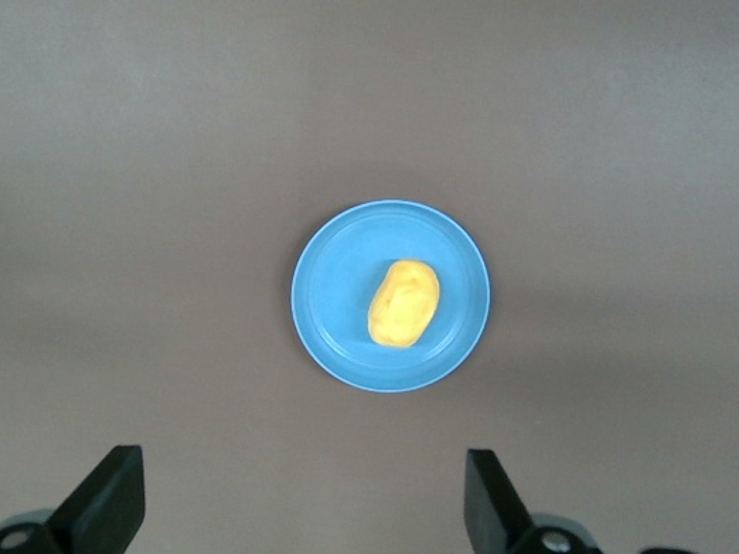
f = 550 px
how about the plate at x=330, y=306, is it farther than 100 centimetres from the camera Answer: No
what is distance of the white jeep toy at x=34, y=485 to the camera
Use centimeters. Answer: The camera can't see the white jeep toy from here.
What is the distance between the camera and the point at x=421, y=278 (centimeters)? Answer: Looks like 53.1 centimetres.
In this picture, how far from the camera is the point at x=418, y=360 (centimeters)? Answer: Depth: 57.6 centimetres.
